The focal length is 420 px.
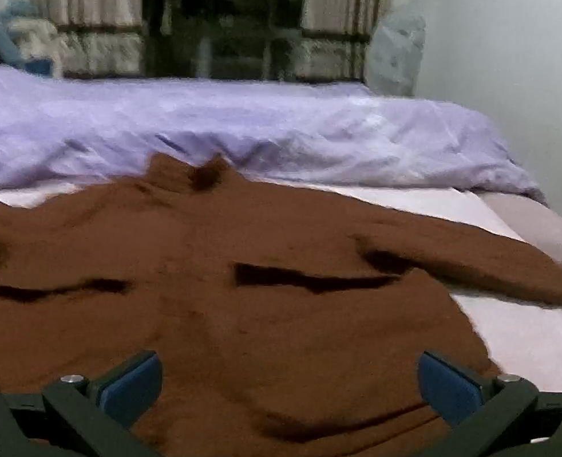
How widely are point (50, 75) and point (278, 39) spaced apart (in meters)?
1.89

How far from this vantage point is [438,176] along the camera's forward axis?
789mm

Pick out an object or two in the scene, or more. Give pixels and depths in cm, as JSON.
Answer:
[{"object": "pale pink bed sheet", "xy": [550, 346], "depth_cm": 37.5}, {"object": "rumpled lilac duvet", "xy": [173, 129], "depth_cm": 80.5}, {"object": "large brown coat", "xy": [207, 306], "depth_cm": 36.2}]

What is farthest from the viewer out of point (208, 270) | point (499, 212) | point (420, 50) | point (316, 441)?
point (420, 50)

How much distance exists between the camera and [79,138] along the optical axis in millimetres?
767

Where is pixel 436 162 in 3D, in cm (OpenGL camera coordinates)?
(31.1, 13.5, -81.5)

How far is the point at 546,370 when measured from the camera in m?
0.34

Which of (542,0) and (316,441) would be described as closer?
(316,441)

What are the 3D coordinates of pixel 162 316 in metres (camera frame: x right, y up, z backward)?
(-0.102, -0.075, -0.350)

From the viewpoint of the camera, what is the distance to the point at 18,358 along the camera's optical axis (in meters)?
0.28

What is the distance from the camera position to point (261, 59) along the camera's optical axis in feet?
11.25

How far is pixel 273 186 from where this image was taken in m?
0.67

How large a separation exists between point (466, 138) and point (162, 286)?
2.882ft

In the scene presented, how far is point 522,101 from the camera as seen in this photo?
1.50 metres

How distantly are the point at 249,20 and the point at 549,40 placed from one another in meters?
2.44

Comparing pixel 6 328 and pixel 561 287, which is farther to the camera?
pixel 561 287

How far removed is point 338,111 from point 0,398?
975 mm

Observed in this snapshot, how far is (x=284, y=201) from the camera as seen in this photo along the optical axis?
1.917 feet
